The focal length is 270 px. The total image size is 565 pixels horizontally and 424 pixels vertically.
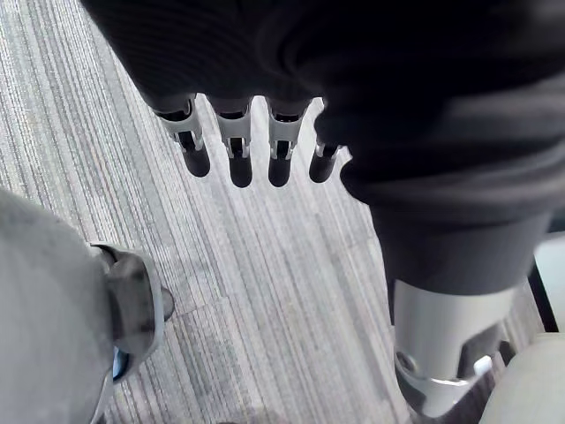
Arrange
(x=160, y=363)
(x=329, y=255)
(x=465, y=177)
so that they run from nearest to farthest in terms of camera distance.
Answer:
(x=465, y=177), (x=160, y=363), (x=329, y=255)

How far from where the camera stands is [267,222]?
455mm

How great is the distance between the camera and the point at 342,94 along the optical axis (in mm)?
55

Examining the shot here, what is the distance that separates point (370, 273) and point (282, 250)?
21.3 centimetres

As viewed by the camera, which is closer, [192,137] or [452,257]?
[452,257]

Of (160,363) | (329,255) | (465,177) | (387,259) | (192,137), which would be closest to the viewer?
(465,177)

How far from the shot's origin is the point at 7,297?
0.14m

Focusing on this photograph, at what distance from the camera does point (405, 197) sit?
0.185 feet

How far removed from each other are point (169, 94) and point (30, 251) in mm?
143

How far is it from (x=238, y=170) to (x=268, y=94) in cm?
9.3

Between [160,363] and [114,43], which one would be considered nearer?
[114,43]

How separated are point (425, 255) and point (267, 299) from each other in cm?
38.4

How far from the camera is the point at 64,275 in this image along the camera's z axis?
0.555ft

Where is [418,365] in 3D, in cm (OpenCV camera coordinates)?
(4.0, 4.5, 8.3)

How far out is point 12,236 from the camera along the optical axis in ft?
0.48

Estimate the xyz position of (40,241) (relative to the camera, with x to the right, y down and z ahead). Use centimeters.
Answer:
(-15.1, 1.3, 16.1)

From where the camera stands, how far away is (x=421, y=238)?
6.1 centimetres

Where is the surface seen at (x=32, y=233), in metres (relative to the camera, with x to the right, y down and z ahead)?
(-0.153, 0.008, 0.158)

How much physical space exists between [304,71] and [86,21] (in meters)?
0.49

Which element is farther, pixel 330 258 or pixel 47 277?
pixel 330 258

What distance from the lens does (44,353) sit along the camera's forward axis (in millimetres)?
152

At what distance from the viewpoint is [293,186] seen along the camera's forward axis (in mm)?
498

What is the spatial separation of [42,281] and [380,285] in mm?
537
